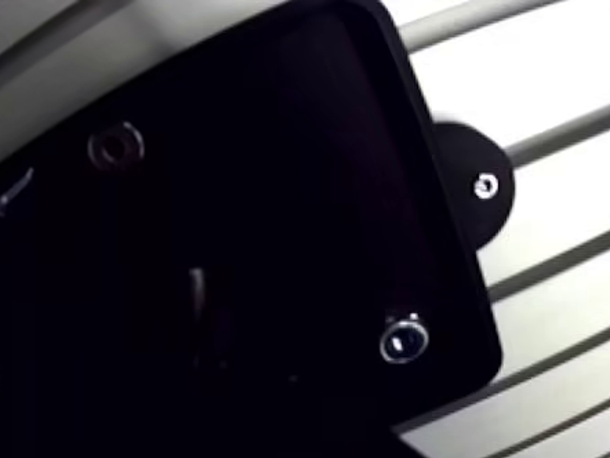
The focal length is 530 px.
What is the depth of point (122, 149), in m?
0.149
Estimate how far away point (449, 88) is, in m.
0.152
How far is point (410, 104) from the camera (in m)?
0.138
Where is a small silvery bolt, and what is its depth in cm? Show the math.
Pixel: (403, 340)
Edge pixels: (379, 349), (427, 331)
Size in pixels = sqrt((427 - 379)^2 + (349 - 331)^2) = 51 px
Physical size: about 1.8 cm
Depth = focal length * physical size / size in pixels = 530 * 1.8 / 51 = 18.7 cm
